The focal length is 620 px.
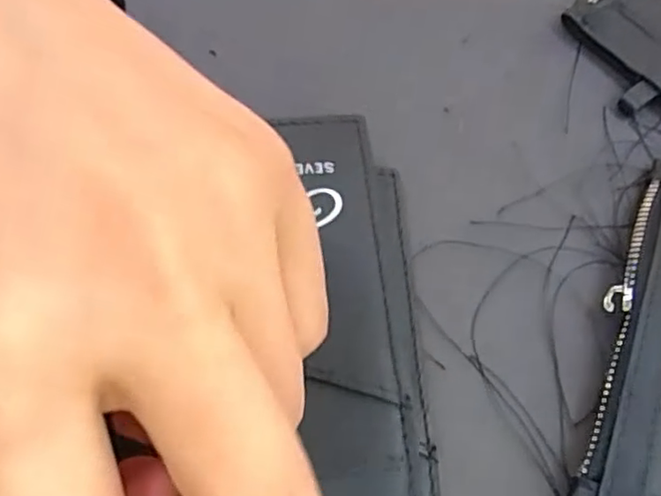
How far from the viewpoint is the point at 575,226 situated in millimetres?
179

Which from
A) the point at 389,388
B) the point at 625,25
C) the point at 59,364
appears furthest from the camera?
the point at 625,25

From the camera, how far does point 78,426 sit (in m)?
0.08

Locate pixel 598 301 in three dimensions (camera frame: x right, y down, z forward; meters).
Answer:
(0.073, 0.015, 0.166)

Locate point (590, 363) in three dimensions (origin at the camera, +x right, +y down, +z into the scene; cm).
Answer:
(6.8, 3.0, 15.8)

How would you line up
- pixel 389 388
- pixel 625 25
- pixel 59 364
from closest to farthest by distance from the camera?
pixel 59 364 → pixel 389 388 → pixel 625 25

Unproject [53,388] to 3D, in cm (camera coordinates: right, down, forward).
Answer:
(-3.4, 1.7, 7.8)

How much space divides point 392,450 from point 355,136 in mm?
83

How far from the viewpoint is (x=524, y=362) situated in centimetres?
15.9

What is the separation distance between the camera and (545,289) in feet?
0.56

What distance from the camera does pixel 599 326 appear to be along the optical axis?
6.41 inches

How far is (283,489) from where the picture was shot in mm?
89

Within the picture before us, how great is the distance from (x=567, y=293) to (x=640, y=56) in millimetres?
89

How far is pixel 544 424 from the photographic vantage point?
15.1 centimetres

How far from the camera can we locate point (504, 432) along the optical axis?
0.15 m

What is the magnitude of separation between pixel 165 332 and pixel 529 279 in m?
0.12

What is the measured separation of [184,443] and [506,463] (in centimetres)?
9.1

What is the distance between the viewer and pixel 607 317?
0.16 metres

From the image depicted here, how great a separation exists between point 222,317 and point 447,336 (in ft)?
0.29

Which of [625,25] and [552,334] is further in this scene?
[625,25]

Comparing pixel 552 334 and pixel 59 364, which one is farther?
pixel 552 334

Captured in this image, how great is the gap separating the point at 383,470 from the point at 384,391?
18 millimetres
